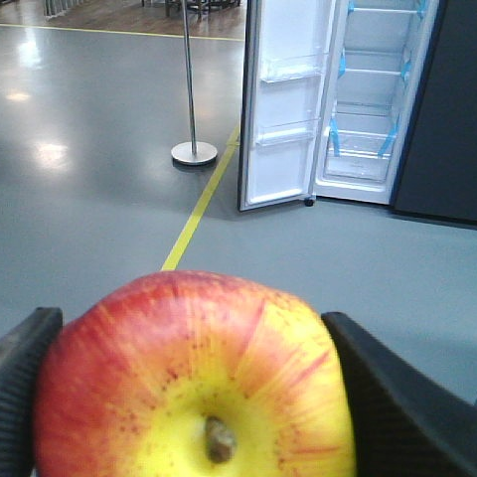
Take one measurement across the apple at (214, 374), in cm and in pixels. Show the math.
Actual size ≈ 6.3 cm
Opposite edges: (39, 374), (341, 374)
Apparent size = 341 − 39 = 302 px
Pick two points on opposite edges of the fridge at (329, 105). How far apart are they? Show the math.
Actual size ≈ 73.4 cm
Opposite edges: (242, 105), (413, 105)
Apparent size = 413 − 242 = 171 px
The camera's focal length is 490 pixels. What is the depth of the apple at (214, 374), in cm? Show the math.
Distance from the camera = focal length × actual size / apparent size = 490 × 6.3 / 302 = 10.2 cm
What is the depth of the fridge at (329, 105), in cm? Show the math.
Distance from the camera = focal length × actual size / apparent size = 490 × 73.4 / 171 = 210.3 cm
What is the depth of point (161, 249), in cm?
212.6
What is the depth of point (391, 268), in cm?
199.2
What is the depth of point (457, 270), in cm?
197.5
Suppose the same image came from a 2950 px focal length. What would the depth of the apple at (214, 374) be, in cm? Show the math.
Distance from the camera = focal length × actual size / apparent size = 2950 × 6.3 / 302 = 61.5 cm
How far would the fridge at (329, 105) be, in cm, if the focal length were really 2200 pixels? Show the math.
Distance from the camera = focal length × actual size / apparent size = 2200 × 73.4 / 171 = 944.3 cm
